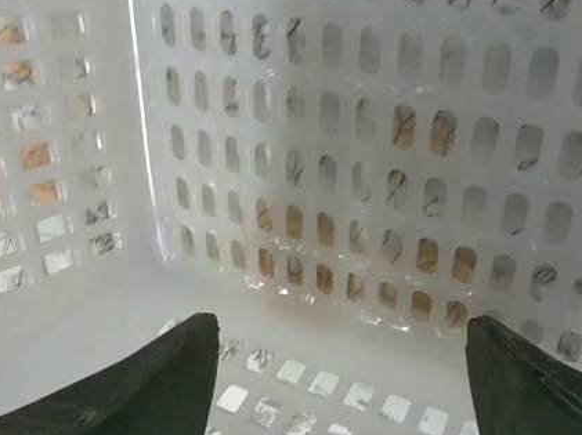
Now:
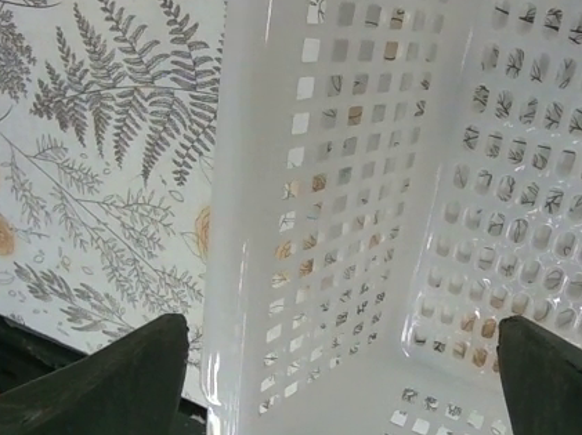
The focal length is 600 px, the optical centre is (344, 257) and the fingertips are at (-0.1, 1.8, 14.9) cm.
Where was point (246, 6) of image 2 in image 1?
out of view
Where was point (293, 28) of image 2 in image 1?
out of view
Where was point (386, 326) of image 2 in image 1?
[131, 225]
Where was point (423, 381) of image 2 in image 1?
[198, 304]
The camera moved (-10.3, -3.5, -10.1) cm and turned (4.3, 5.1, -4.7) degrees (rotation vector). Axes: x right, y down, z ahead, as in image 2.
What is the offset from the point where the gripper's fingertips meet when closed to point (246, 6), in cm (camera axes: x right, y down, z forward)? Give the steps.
Same point in image 1: out of view, so can't triangulate
Estimated depth ≈ 15.6 cm
Right of the camera = (x - centre x) · depth / focal length = (246 - 344) · 15.6 / 600 = -2.5 cm
Down from the camera = (y - centre y) · depth / focal length = (6 - 257) · 15.6 / 600 = -6.5 cm
From the fingertips = (right, down, depth) - fingertips = (-2.5, -6.5, 15.6) - (-0.1, 1.8, 14.9) = (-2.4, -8.3, 0.7) cm
If I closed now, would that point be between the fingertips? no
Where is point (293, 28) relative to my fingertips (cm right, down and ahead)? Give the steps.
Same point in image 1: out of view, so can't triangulate
Estimated depth ≈ 16.2 cm
Right of the camera = (x - centre x) · depth / focal length = (293 - 344) · 16.2 / 600 = -1.4 cm
Down from the camera = (y - centre y) · depth / focal length = (28 - 257) · 16.2 / 600 = -6.2 cm
From the fingertips = (right, down, depth) - fingertips = (-1.4, -6.2, 16.2) - (-0.1, 1.8, 14.9) = (-1.3, -8.0, 1.3) cm
If I closed now, would that point be between the fingertips? no
